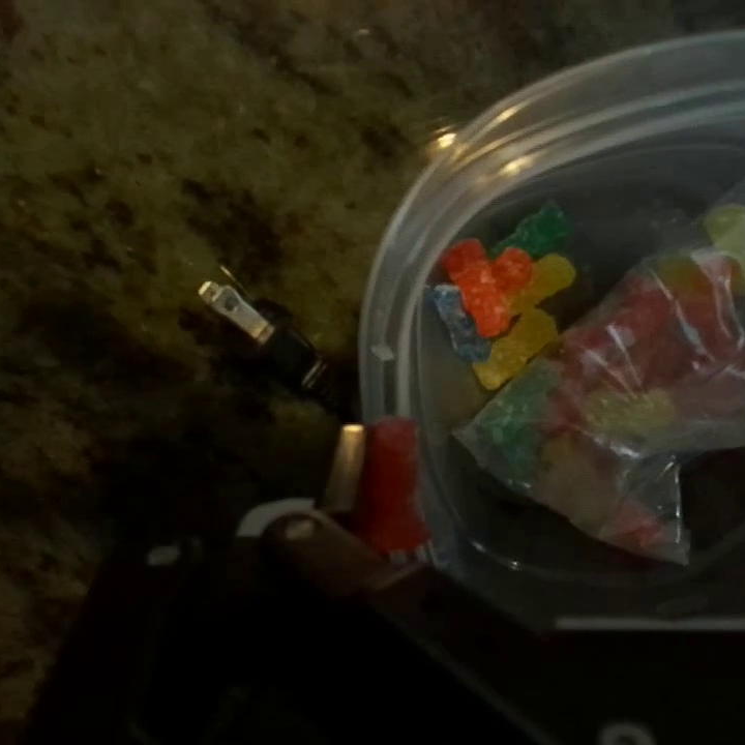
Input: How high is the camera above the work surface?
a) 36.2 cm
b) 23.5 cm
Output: b) 23.5 cm
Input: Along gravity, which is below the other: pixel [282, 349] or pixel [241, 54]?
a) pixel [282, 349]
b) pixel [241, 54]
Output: b) pixel [241, 54]
